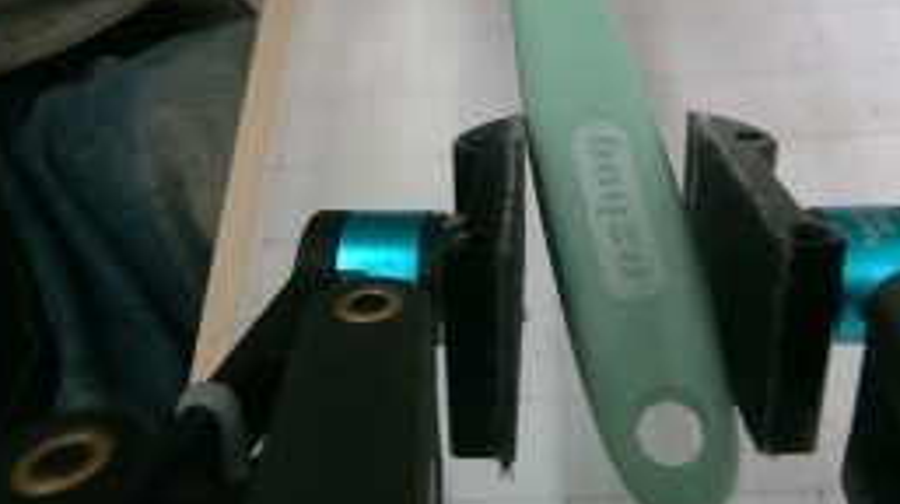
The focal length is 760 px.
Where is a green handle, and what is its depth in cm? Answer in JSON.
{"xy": [628, 278], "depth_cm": 8.0}
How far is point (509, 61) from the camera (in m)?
0.205
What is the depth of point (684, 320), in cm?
7.7
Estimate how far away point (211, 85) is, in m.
0.312
